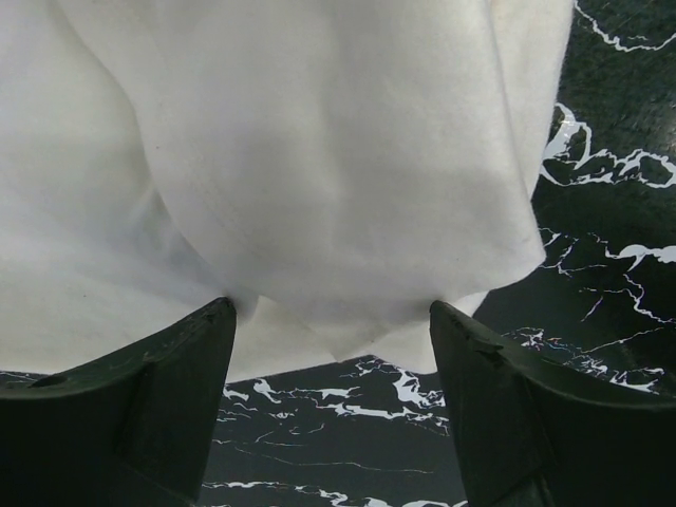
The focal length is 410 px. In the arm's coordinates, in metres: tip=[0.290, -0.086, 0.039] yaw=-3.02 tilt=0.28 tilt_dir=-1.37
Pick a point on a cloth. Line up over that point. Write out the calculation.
Cloth: pixel (322, 163)
Going straight down, the gripper lands at: (334, 308)
Offset right in the picture ≈ -0.003 m
Offset up in the picture ≈ 0.056 m
Picture right, in the arm's axes = (cos(yaw), sin(yaw)) = (cos(-3.02), sin(-3.02)) = (-0.993, -0.121)
Picture up, in the arm's axes = (-sin(yaw), cos(yaw)) = (0.121, -0.993)
Move = offset right * picture right + offset up * picture up = -0.003 * (-0.993, -0.121) + 0.056 * (0.121, -0.993) = (0.010, -0.055) m
New position = tip + move = (0.290, -0.086) + (0.010, -0.055) = (0.300, -0.141) m
Distance to move = sqrt(0.010^2 + (-0.055)^2) = 0.056 m
Already lined up (within 0.02 m)? 0.056 >= 0.02, so no
